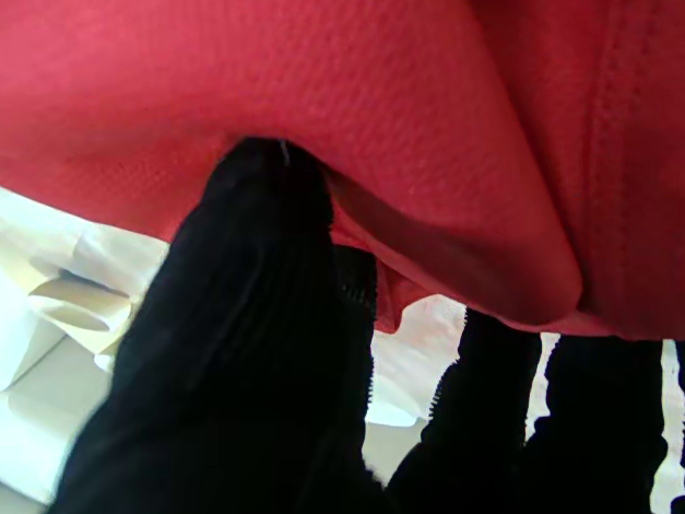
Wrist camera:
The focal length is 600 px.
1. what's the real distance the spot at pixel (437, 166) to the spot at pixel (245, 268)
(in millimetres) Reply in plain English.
A string stretched from the spot at pixel (437, 166) to the spot at pixel (245, 268) would measure 29 mm.
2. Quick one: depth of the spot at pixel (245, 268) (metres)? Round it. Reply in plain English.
Relative to the camera, the spot at pixel (245, 268) sits at a depth of 0.07 m.
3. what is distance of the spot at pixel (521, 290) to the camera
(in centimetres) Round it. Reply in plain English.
The spot at pixel (521, 290) sits 9 cm from the camera.
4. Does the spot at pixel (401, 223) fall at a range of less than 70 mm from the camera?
no
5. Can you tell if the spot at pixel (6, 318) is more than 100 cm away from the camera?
no
